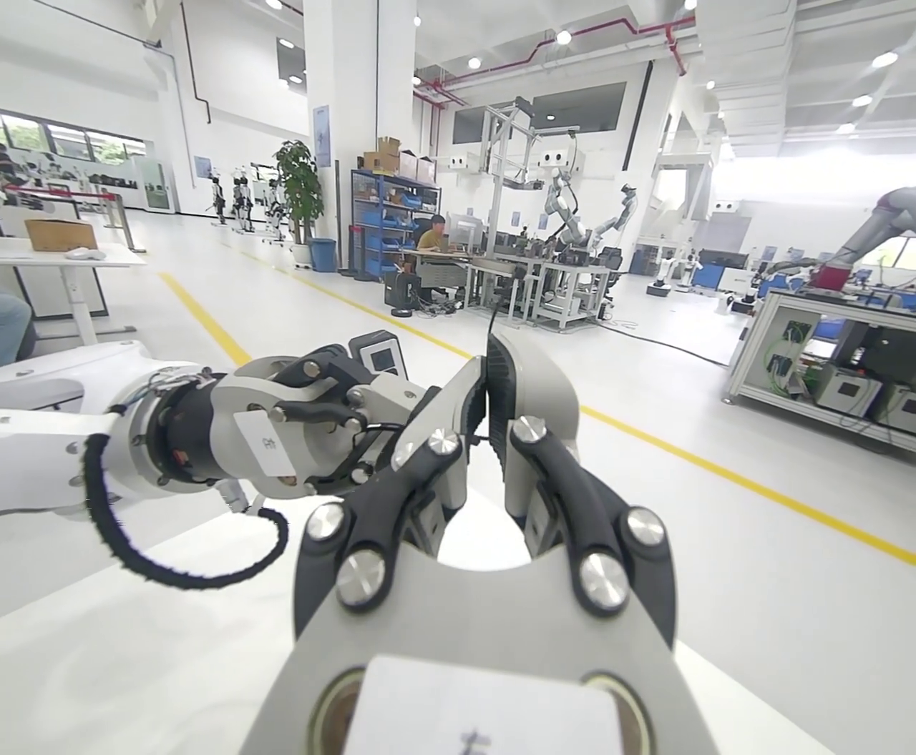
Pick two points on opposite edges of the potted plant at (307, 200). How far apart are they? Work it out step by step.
Physical size ≈ 52.9 cm
Opposite edges: (287, 204), (322, 198)
Size in pixels = √((322 - 287)² + (204 - 198)²) = 36 px
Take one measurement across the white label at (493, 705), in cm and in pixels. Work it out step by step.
Physical size ≈ 3.7 cm
Opposite edges: (357, 705), (615, 705)
Size in pixels = 615 - 357 = 258 px
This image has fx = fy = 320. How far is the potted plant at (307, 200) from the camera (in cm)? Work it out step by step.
Depth = focal length × physical size / size in pixels = 320 × 52.9 / 36 = 470.2 cm
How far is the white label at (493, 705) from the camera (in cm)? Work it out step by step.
Depth = focal length × physical size / size in pixels = 320 × 3.7 / 258 = 4.6 cm
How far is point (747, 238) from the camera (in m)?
5.749
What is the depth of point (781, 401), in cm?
241.8
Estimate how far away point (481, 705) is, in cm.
4.5
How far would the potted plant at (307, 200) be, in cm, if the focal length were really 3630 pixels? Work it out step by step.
Depth = focal length × physical size / size in pixels = 3630 × 52.9 / 36 = 5334.1 cm
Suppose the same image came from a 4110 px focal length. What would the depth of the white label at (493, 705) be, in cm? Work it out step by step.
Depth = focal length × physical size / size in pixels = 4110 × 3.7 / 258 = 58.9 cm
